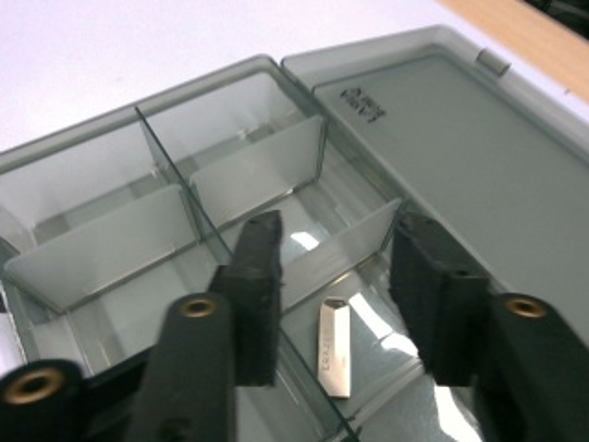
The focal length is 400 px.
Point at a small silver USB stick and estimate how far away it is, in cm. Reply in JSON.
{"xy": [335, 347], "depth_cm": 15.4}
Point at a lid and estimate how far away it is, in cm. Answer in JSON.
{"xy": [510, 174], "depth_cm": 20.3}
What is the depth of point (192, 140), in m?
0.20
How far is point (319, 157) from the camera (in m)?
0.18
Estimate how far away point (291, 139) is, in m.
0.16
